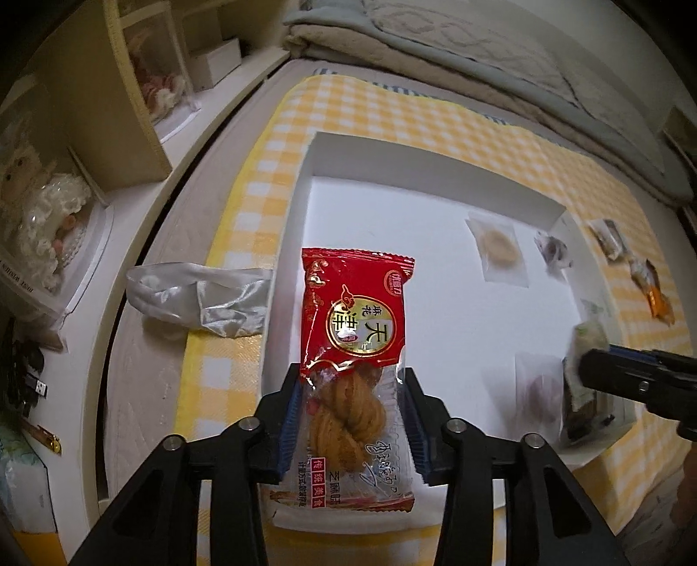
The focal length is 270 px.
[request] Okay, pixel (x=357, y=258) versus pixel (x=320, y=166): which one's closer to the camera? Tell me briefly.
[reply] The nearer one is pixel (x=357, y=258).
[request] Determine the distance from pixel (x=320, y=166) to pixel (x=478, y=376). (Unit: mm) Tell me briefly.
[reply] That's roughly 208 millimetres.
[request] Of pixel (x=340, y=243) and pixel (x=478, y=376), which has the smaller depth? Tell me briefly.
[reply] It's pixel (x=478, y=376).
